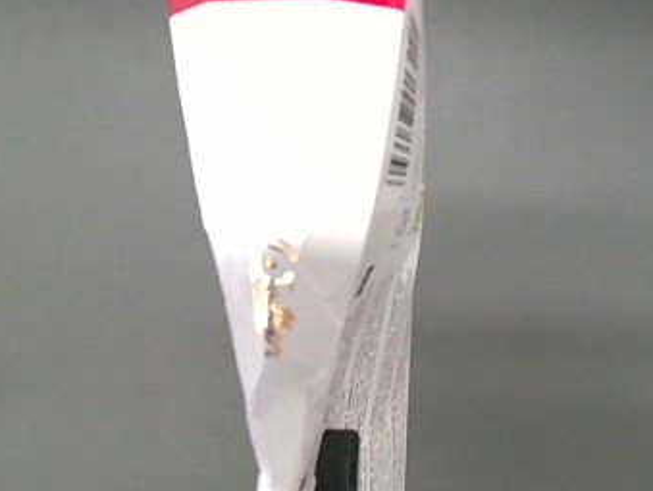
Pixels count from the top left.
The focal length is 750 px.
Query: In terms of distance to the camera, which is greater: the spot at 153,328 or the spot at 314,91?
Result: the spot at 153,328
Query: Say the depth of the red cookie box seen at 305,216. A rough figure will do.
Result: 11 cm
Query: Which is the closer of the two, the spot at 247,355 or the spot at 513,87?
Result: the spot at 247,355
Query: Measure how far the spot at 247,355 and the red cookie box seen at 305,216 are from each other. A rough figure will do.
Result: 2 cm
Query: From the spot at 605,47, how far is the spot at 153,328? A rough figure will do.
Result: 41 cm
Query: Not the pixel distance, the real one: how far is the spot at 513,87 from the spot at 503,208? A rough figure will do.
Result: 9 cm
